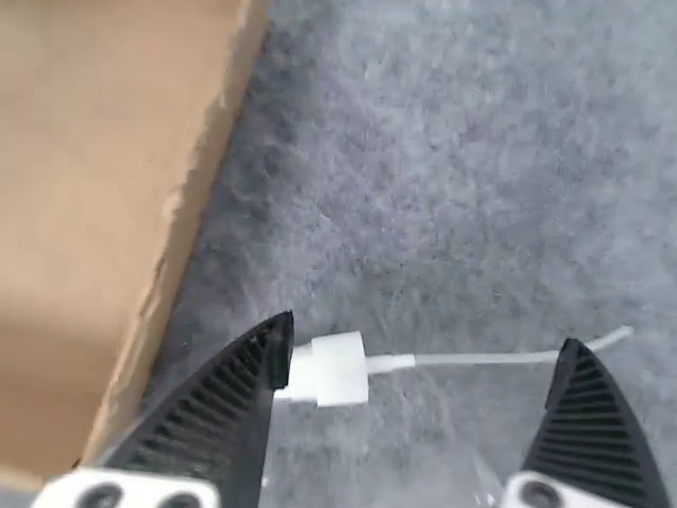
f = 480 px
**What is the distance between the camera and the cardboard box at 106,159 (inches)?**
Depth: 6.9 inches.

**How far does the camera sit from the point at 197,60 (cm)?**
Its depth is about 18.1 centimetres.

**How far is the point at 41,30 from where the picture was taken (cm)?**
The depth is 17.6 centimetres.

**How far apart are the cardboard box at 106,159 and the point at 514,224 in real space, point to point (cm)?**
Around 15.7 centimetres, point to point.

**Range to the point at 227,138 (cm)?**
17.7 centimetres.

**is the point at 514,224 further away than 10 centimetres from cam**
Yes

